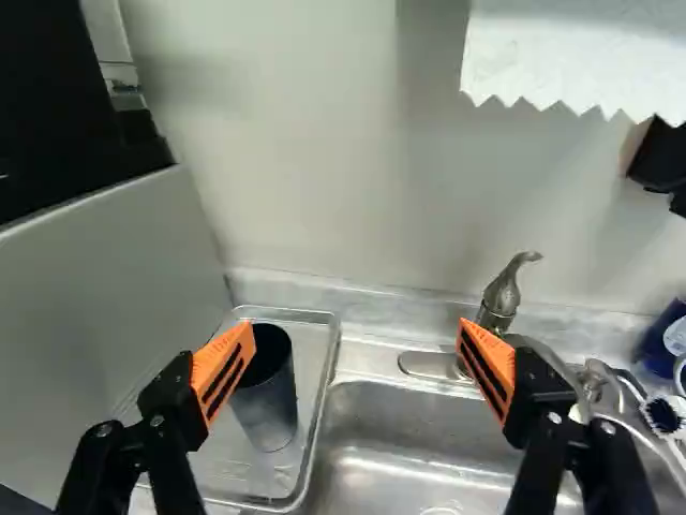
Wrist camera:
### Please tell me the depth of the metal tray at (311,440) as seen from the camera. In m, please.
It's about 0.354 m away.

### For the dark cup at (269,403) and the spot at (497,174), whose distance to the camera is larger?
Farther: the spot at (497,174)

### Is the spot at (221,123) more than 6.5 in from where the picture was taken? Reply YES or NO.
YES.

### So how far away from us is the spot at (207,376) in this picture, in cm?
It's about 12.5 cm away.

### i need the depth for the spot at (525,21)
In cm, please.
Somewhere near 16.1 cm.

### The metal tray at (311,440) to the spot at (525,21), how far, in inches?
About 18.6 in, straight-line.

